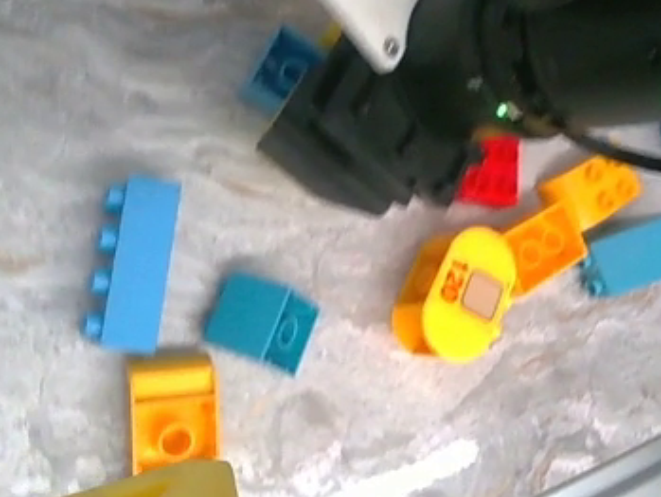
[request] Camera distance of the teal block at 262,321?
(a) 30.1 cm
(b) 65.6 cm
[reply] a
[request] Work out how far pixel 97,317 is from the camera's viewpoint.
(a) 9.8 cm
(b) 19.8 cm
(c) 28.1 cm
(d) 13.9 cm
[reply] c
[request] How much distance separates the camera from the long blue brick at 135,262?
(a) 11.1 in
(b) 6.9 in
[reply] a
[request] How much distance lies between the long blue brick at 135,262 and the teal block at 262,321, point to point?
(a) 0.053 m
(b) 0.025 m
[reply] a
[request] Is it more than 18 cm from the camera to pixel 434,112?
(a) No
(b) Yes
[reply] b
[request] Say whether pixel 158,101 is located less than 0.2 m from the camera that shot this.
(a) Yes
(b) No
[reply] b
